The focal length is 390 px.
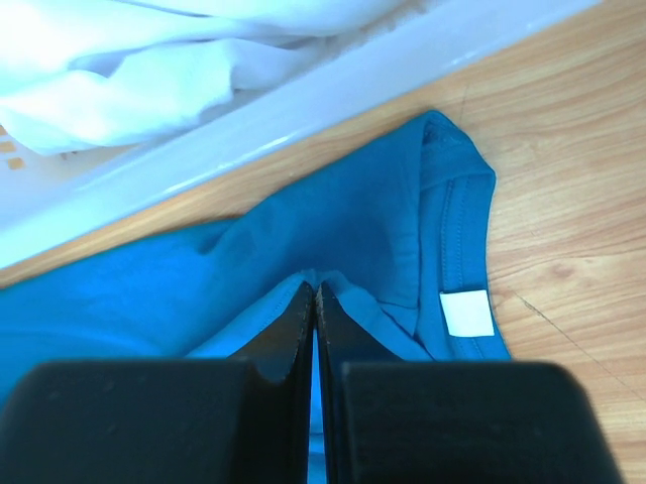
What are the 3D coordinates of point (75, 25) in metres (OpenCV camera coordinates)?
(-0.091, -0.080, 0.144)

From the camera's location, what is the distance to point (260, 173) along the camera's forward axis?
0.218 meters

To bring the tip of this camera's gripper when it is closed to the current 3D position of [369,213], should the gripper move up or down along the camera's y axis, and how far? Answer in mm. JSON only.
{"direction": "up", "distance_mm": 34}

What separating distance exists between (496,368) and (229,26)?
0.468ft

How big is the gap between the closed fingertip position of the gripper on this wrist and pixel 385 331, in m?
0.086

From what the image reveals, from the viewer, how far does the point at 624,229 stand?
18.2 cm

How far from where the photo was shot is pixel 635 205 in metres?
0.178

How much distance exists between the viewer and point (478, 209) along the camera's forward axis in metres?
0.193

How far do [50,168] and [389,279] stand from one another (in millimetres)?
213

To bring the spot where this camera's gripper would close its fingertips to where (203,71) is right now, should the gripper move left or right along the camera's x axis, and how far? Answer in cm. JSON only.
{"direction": "left", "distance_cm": 3.6}

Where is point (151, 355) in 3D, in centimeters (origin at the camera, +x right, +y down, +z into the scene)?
(-11.8, 8.2, 27.5)

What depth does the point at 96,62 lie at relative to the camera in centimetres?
14.7

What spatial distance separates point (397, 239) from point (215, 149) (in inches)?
4.69

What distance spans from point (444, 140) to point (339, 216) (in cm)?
6.4

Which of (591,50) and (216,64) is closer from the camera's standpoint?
(216,64)

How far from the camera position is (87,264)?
266mm

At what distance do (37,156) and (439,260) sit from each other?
0.807 ft

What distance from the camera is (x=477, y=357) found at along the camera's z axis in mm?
215

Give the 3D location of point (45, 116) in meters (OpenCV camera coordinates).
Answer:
(-0.110, -0.050, 0.156)

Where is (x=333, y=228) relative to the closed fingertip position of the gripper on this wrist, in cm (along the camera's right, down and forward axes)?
(0.9, -2.7, 6.3)

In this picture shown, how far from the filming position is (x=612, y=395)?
207 mm

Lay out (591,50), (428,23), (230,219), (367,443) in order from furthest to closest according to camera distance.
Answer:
(230,219), (591,50), (428,23), (367,443)

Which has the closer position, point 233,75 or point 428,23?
point 428,23

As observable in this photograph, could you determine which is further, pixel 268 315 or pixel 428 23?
pixel 268 315

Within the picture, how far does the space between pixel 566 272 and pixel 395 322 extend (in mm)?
90

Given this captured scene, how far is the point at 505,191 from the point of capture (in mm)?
190

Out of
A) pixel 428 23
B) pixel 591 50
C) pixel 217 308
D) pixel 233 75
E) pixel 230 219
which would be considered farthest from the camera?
pixel 217 308
